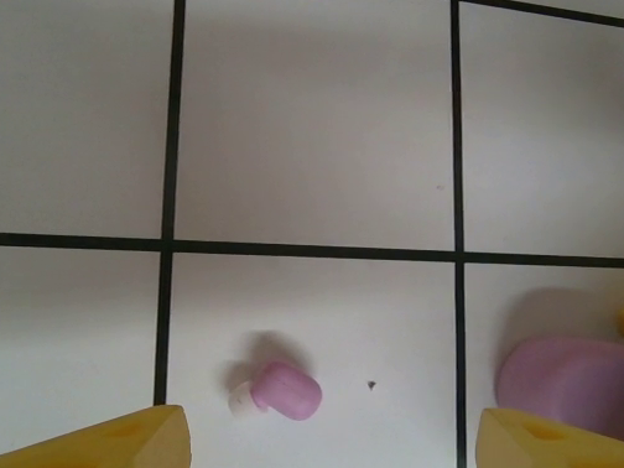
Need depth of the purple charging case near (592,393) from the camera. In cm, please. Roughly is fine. 14 cm from the camera.
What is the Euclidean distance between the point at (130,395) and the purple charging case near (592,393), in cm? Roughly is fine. Approximately 14 cm.
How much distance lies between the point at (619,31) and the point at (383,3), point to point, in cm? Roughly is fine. About 10 cm.
